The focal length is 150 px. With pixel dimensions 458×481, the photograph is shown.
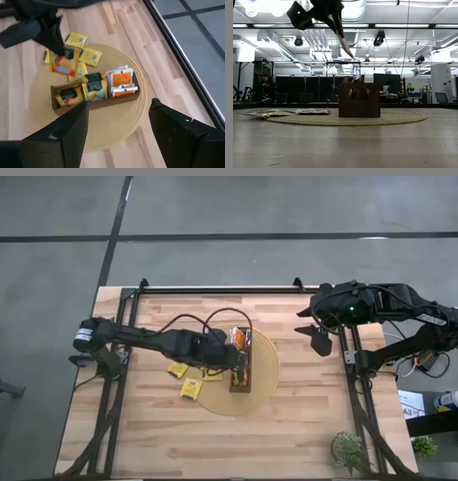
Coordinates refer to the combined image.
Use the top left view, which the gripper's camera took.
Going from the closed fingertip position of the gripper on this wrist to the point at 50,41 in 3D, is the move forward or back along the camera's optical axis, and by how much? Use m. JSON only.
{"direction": "forward", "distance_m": 0.179}

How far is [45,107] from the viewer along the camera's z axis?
0.456 m

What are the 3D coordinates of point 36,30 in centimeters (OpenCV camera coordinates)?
(-10.8, -7.6, 21.2)

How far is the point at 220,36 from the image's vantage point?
5.939 ft

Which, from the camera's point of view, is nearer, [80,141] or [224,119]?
[80,141]

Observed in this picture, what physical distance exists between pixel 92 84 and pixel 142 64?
0.683 ft

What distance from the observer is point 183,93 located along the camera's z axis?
50.1 centimetres

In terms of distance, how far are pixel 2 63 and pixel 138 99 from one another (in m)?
0.481

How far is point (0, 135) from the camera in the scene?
0.414m

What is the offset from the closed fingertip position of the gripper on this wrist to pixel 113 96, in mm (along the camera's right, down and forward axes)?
(-5, 15, 312)

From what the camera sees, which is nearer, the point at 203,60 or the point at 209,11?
the point at 203,60

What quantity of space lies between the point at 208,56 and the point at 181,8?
0.765 meters

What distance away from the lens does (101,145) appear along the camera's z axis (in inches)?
16.49

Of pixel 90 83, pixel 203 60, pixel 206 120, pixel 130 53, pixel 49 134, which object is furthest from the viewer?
pixel 203 60

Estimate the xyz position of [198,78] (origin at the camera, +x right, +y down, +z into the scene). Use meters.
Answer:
(0.283, -0.016, 0.512)

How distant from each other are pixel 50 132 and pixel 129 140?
0.398 m

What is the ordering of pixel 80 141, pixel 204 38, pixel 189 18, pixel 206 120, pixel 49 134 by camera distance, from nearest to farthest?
pixel 49 134 < pixel 80 141 < pixel 206 120 < pixel 204 38 < pixel 189 18

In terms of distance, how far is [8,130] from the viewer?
1.388 ft

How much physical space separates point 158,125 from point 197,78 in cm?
49.2

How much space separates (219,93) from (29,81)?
1624 millimetres

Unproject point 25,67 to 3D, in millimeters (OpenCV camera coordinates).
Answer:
(-300, -57, 515)

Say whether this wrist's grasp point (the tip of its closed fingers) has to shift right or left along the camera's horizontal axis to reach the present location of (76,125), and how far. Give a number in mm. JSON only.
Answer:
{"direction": "left", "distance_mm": 24}

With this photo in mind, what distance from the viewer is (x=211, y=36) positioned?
1.798m

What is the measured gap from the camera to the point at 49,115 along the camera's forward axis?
17.56 inches

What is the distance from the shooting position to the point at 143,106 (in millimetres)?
472

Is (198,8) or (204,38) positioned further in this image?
(198,8)

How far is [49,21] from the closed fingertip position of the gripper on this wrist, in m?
0.234
